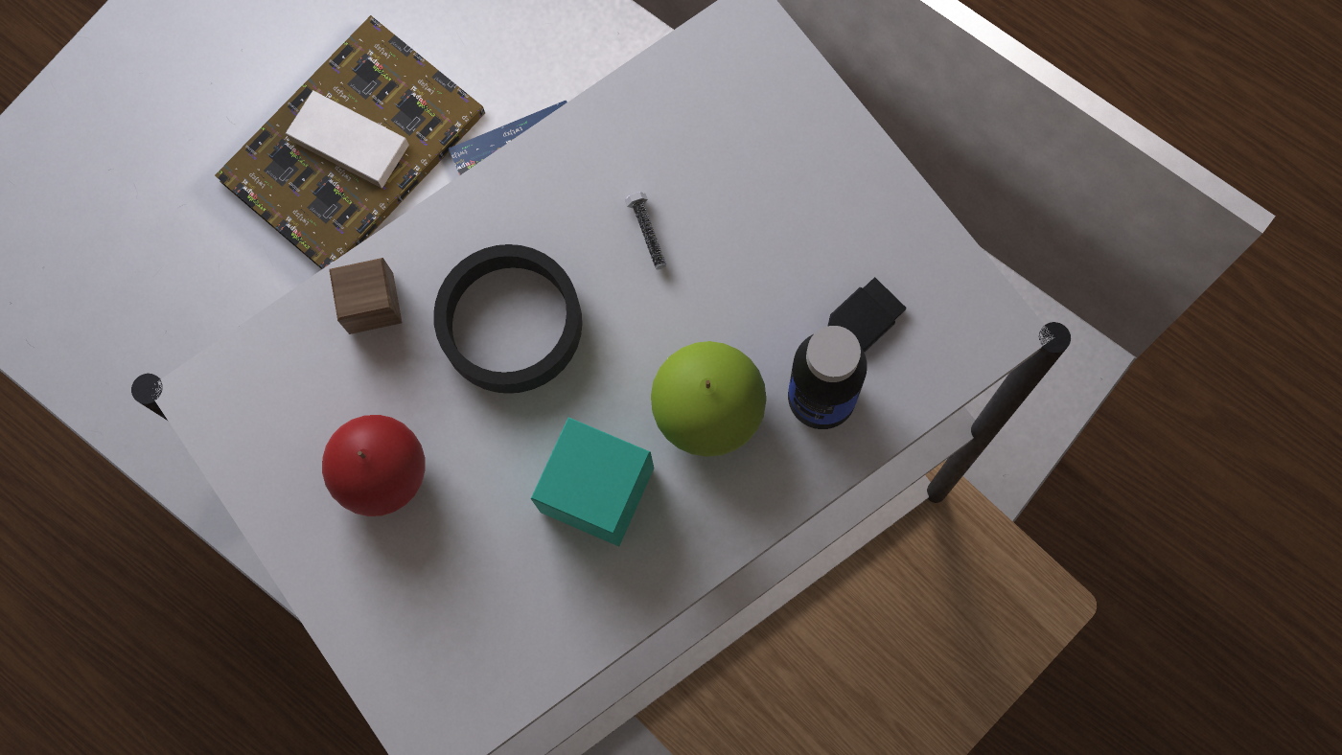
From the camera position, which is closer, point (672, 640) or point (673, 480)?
point (673, 480)

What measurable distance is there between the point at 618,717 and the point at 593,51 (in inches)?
27.50

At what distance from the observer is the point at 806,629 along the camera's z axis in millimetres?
1536

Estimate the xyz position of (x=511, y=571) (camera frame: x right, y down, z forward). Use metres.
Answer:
(-0.099, 0.120, 0.979)

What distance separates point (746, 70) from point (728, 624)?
648 mm

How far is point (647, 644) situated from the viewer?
124.5cm

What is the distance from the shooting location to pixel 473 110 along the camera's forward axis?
65.34 inches

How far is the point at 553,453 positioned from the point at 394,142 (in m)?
0.779

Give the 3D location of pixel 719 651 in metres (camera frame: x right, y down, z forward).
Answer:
(0.047, 0.263, 1.522)

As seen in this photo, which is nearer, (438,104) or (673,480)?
(673,480)

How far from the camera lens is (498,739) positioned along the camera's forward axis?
3.131 feet

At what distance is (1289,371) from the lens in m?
2.339

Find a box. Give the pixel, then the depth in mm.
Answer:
[347, 139], 1634 mm

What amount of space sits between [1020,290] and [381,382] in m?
0.814

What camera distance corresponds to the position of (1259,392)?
2.333 m

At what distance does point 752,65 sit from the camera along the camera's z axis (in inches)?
41.56

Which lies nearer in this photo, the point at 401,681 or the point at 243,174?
the point at 401,681

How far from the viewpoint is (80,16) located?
100.09 inches
